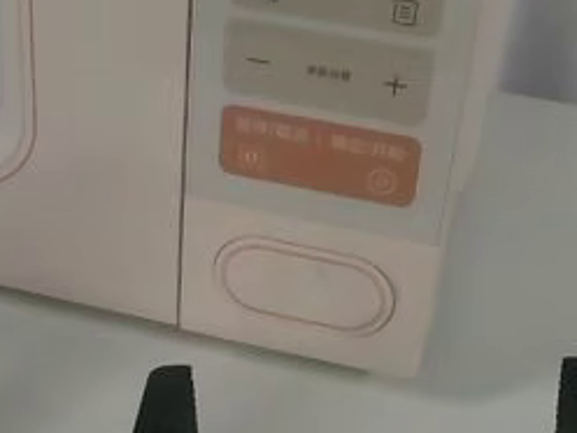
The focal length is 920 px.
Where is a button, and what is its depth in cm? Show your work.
Pixel: (305, 285)
Edges: (215, 268), (394, 302)
Apparent span = sqrt((394 - 215)**2 + (302 - 268)**2) = 182 px
Actual span ~ 5.7 cm
Depth = focal length * actual span / apparent span = 920 * 5.7 / 182 = 28.8 cm
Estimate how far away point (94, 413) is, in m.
0.283
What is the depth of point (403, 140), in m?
0.259
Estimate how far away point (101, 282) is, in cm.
30.3
